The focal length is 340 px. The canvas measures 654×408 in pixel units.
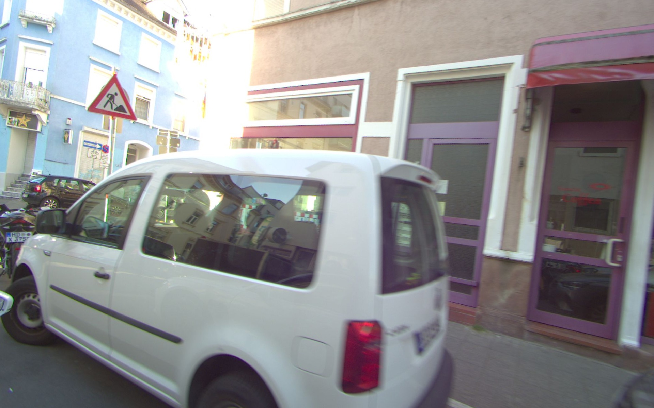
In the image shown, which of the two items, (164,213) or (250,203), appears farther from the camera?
(164,213)

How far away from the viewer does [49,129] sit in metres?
16.6

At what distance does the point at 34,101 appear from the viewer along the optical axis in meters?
16.5

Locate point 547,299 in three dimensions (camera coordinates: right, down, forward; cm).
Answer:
(417, 158, 641)

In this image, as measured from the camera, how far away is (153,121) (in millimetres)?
20845

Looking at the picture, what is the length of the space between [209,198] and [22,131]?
70.1ft

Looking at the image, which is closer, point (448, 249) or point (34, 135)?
point (448, 249)

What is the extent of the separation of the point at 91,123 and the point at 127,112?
1497cm

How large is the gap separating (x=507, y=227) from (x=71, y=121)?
20.6 m

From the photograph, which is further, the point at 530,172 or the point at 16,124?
the point at 16,124

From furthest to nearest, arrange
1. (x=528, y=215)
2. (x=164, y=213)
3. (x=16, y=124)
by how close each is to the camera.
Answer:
(x=16, y=124), (x=528, y=215), (x=164, y=213)

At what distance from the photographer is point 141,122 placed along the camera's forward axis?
20.1m

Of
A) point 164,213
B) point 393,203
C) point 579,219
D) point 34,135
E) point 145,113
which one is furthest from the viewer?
point 145,113

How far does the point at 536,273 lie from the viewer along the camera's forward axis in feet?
15.4

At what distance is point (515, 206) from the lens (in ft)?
15.3

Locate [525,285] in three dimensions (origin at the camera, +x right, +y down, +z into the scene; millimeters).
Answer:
(2643, 932, 4519)

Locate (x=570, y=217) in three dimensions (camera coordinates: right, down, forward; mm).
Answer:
(5795, 103, 8065)

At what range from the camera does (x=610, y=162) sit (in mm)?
7766

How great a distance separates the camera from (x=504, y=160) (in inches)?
188

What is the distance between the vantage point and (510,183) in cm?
468

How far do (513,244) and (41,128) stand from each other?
67.6ft

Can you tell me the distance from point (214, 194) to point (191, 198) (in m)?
0.14

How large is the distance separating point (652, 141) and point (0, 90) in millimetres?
22776
